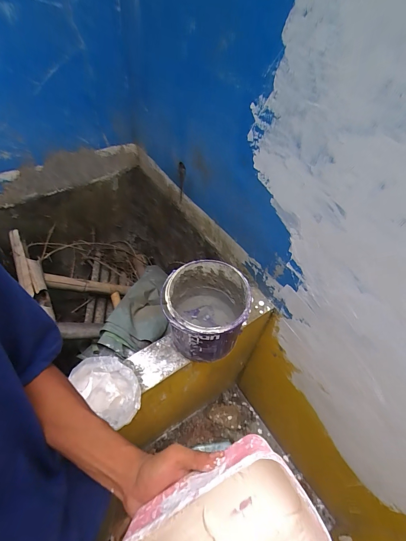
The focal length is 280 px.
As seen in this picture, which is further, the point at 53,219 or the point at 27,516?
the point at 53,219

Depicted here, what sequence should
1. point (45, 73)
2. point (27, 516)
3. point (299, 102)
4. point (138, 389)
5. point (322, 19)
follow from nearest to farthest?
1. point (27, 516)
2. point (322, 19)
3. point (299, 102)
4. point (138, 389)
5. point (45, 73)

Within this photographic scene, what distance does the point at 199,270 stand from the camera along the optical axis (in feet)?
2.277

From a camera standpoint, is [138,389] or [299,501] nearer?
[299,501]

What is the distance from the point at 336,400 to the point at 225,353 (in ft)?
1.100

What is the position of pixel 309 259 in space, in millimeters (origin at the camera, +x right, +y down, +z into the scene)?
(231, -23, 614)

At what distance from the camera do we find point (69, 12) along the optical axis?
79.3 centimetres

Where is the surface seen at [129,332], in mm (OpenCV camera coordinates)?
(-255, 214, 986)

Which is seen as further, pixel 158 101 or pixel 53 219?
pixel 53 219

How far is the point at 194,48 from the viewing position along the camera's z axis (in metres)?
0.640

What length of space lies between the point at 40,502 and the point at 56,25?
3.556ft

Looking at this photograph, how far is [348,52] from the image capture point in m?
0.373

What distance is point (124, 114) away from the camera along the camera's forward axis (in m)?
1.123

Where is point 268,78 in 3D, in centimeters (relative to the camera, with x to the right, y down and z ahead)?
(11.7, -34.4, 50.9)

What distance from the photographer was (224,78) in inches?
23.59

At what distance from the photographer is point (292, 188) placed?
56.6 cm

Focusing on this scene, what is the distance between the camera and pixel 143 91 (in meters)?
0.988

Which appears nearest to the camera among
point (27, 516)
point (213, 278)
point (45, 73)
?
point (27, 516)

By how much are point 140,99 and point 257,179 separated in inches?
25.62

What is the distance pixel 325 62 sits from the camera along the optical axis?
408 millimetres

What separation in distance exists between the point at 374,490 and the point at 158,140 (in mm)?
1316

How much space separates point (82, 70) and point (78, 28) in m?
0.112

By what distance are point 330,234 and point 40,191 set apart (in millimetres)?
1030
